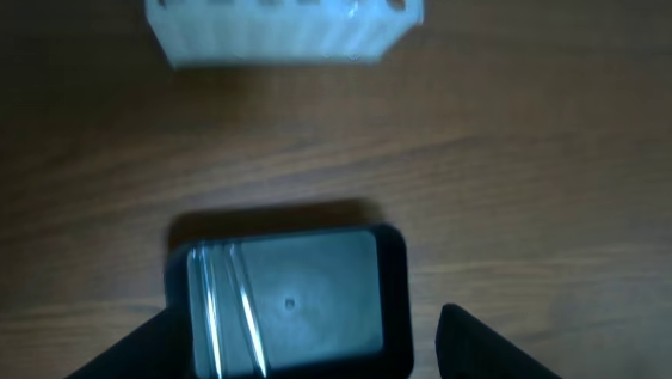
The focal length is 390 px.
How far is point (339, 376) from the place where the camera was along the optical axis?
0.331 meters

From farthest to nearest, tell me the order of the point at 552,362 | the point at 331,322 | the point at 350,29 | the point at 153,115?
the point at 552,362
the point at 331,322
the point at 153,115
the point at 350,29

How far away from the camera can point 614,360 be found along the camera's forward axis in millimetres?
417

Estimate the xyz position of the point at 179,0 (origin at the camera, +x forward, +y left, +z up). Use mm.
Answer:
(234, 98, 118)

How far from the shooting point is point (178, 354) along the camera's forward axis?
0.293ft

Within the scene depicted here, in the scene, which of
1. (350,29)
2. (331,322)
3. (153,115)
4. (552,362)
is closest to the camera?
(350,29)

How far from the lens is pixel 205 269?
30.9 centimetres

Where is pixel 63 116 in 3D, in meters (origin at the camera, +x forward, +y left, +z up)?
(0.287, 0.213, 0.057)

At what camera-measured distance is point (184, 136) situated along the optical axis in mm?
312

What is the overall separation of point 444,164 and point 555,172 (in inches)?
4.90

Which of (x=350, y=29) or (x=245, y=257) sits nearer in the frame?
(x=350, y=29)

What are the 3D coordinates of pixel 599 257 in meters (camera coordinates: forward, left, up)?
(0.416, -0.272, -0.070)

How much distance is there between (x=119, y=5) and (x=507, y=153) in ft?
1.224

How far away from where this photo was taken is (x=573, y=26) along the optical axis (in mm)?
414

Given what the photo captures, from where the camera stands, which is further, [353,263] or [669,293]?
[669,293]

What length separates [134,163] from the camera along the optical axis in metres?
0.301

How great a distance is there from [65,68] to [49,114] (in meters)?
0.038

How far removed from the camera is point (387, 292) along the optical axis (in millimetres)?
342

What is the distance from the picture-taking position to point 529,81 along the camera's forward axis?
0.398m

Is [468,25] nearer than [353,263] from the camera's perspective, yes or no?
No

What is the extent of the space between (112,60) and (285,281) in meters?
0.230

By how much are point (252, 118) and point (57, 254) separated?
0.610 ft

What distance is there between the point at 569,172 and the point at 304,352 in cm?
31.7
